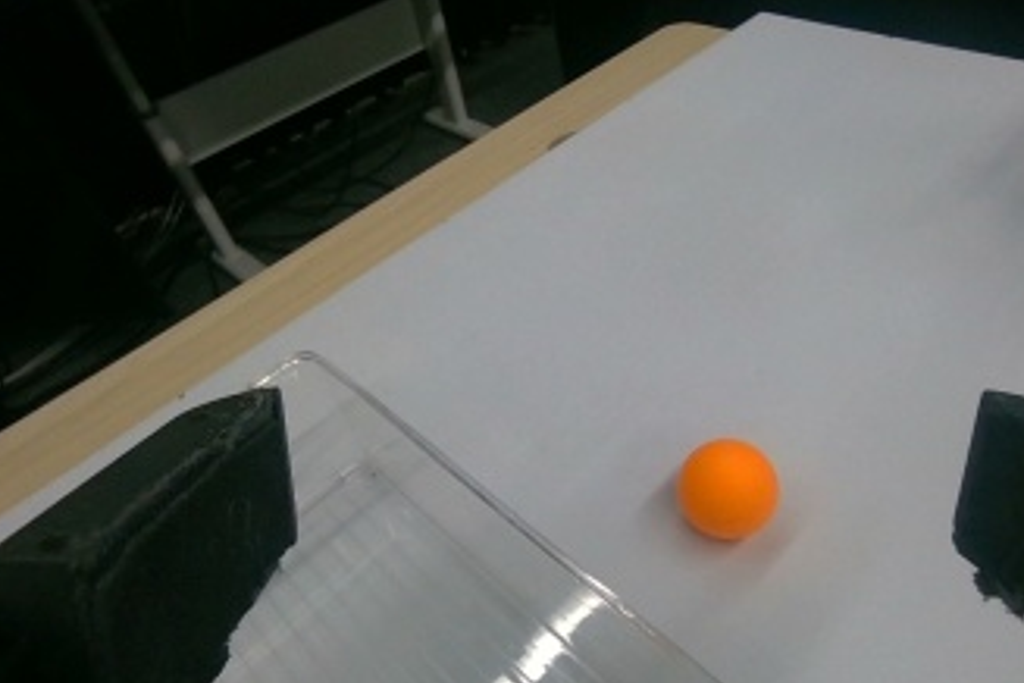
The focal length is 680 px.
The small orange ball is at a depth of 10 inches.
